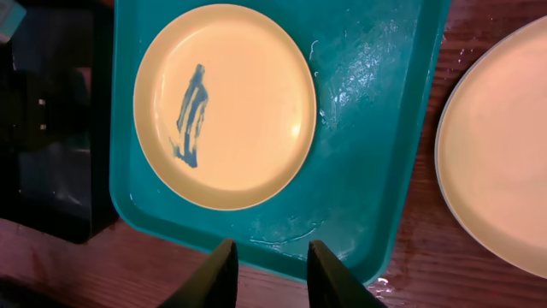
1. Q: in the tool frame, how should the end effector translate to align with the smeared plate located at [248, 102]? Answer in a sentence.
Before approaching the smeared plate, the arm must first move 2.3 cm to the left and 0.6 cm up.
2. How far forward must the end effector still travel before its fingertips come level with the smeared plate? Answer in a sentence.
Counting only the direction the gripper points, the smeared plate is ahead of the jaw tips by 18.5 cm.
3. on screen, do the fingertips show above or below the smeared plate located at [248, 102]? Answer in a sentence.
In the photo, the fingertips are below the smeared plate located at [248, 102].
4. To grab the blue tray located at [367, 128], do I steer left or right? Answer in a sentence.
Horizontally, the blue tray is offset from the gripper to the right.
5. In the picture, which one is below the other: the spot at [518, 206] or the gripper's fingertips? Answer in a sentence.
In the picture, the gripper's fingertips are below the spot at [518, 206].
